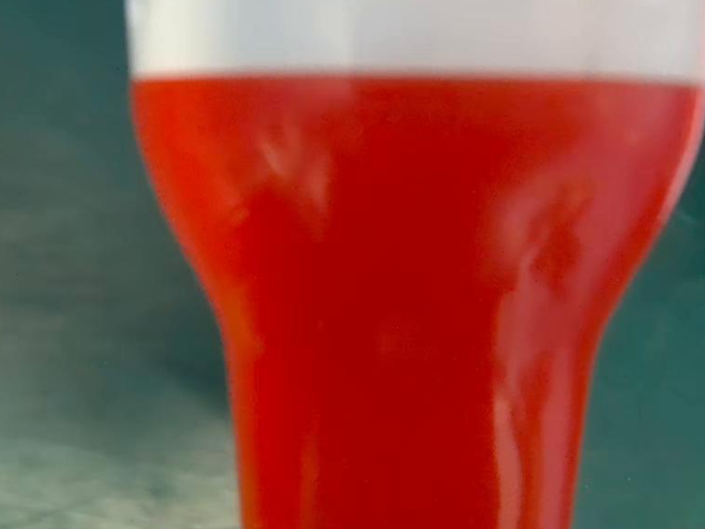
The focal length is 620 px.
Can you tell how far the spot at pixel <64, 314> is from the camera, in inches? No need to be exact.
5 inches
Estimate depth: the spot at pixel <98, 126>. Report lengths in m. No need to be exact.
0.12 meters
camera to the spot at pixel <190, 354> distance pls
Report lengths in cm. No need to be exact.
14 centimeters
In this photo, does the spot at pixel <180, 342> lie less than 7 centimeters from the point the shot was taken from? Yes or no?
no
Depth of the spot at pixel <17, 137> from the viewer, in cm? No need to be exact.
12 centimeters
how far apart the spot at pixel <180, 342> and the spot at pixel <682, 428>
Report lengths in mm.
134 millimeters
